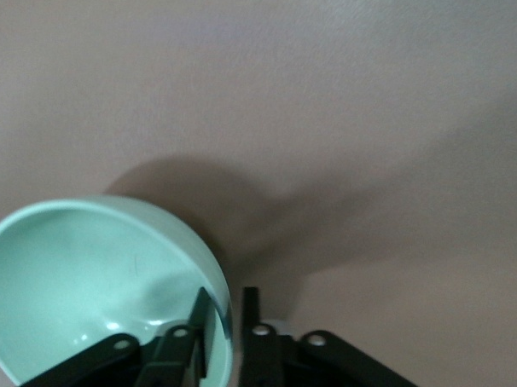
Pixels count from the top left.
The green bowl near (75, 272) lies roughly 8.6 centimeters from the fingertips.
